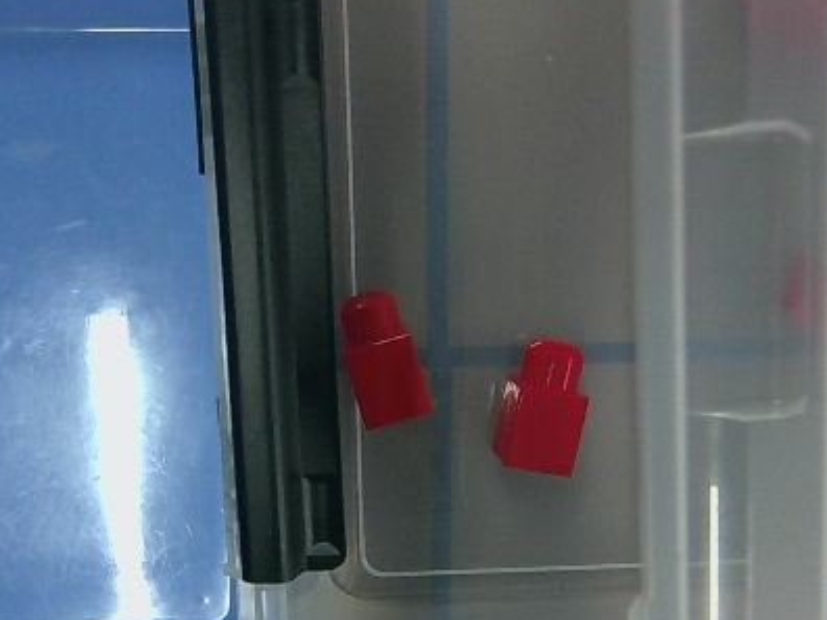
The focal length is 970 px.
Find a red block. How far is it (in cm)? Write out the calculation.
Location: (541, 420)
Edge pixels: (531, 469), (557, 340)
Size in the image = √((557 - 531)² + (469 - 340)²) = 132 px
True size ≈ 5.8 cm
Depth = focal length × true size / size in the image = 970 × 5.8 / 132 = 42.6 cm
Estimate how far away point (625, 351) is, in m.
0.45
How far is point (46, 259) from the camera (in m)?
0.45
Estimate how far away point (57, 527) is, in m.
0.47
